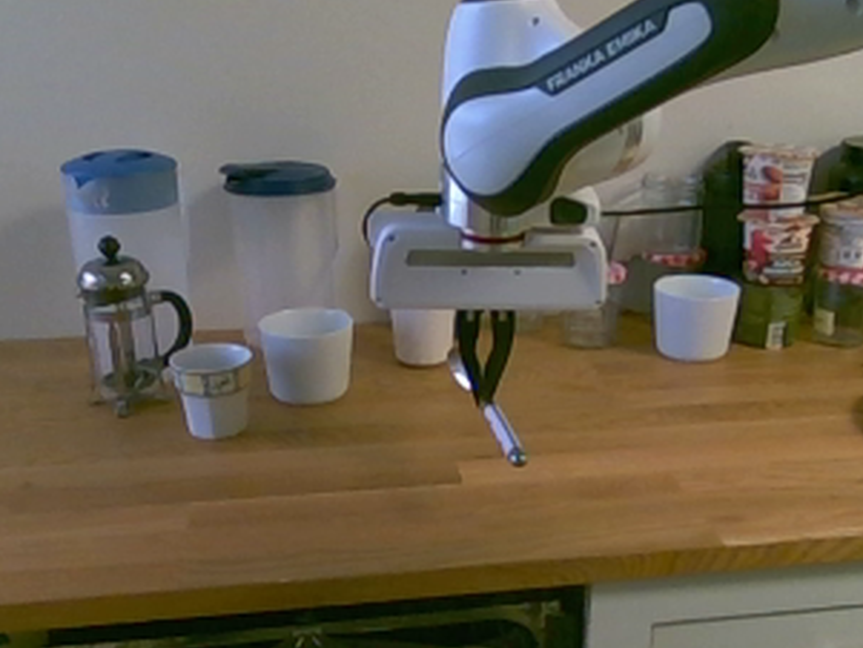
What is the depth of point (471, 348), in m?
1.02
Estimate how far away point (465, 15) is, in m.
0.86
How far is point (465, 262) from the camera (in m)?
0.97
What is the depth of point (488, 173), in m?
0.78
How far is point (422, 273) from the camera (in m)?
0.97
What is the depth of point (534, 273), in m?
0.98
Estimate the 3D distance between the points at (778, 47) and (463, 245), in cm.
34.0
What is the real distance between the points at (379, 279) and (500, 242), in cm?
10.8
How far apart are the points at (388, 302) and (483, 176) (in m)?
0.22
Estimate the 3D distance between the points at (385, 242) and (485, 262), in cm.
8.7
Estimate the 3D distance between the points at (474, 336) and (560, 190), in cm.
22.5
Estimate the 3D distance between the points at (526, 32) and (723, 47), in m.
0.22
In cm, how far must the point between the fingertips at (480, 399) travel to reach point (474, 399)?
1.3
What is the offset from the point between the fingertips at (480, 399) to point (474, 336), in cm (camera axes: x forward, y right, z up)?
-4.5, -0.6, 5.3
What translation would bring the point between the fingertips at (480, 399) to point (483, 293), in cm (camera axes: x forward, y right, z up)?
-7.3, 0.1, 8.7
